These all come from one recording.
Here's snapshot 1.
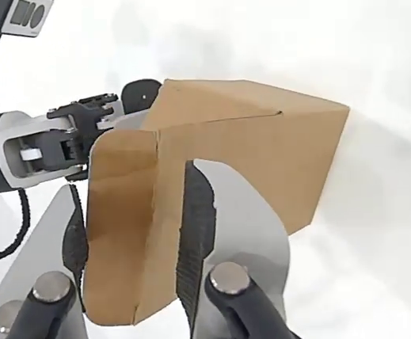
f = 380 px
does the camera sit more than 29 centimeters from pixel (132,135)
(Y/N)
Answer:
N.
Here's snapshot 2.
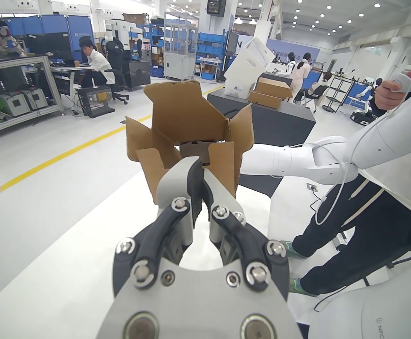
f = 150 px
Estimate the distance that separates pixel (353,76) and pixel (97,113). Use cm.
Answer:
About 807.6 centimeters.
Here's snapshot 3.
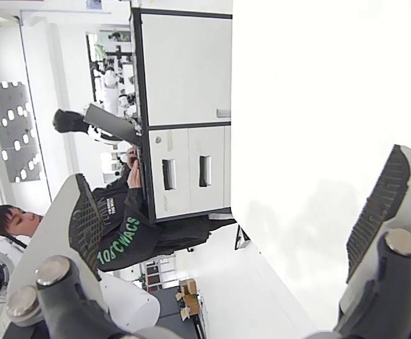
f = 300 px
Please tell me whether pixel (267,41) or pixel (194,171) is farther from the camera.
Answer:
Pixel (194,171).
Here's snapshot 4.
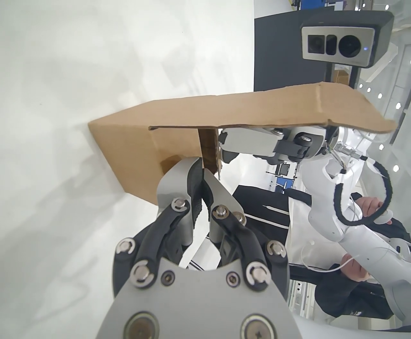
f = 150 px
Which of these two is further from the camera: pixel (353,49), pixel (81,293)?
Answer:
Pixel (81,293).
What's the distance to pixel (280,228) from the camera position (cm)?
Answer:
About 69.0 centimeters.
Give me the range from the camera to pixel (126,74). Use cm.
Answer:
About 14.7 centimeters.
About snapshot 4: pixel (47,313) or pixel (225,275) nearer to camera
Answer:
Pixel (225,275).
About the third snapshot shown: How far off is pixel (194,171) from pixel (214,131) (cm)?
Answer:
About 16.5 centimeters.
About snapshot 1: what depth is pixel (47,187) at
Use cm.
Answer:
About 48.8 centimeters.
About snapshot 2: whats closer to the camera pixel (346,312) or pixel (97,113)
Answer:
Pixel (346,312).
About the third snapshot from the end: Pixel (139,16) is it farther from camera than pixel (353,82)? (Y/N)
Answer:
Y.
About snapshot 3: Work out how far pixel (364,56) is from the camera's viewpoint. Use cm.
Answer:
About 32.6 centimeters.
